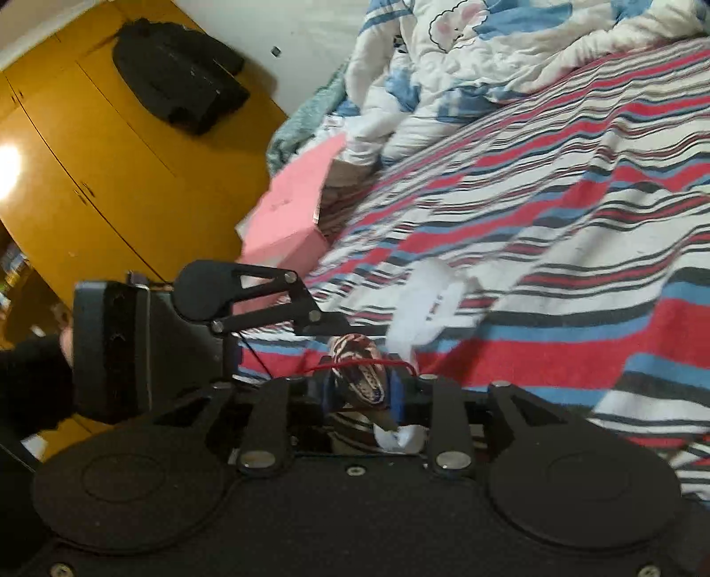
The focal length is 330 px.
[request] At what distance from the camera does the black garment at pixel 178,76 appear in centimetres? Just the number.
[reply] 117.6
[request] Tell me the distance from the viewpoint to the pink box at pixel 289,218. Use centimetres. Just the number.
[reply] 71.3
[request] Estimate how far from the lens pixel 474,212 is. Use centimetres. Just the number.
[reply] 33.9
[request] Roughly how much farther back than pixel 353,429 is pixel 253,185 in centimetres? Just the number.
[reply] 138.4
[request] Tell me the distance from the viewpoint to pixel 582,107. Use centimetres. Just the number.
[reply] 31.8
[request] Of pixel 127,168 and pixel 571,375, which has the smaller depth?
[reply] pixel 571,375
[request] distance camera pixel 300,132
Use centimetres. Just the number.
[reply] 103.4
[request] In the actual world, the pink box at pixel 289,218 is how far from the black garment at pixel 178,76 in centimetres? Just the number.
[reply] 121.1
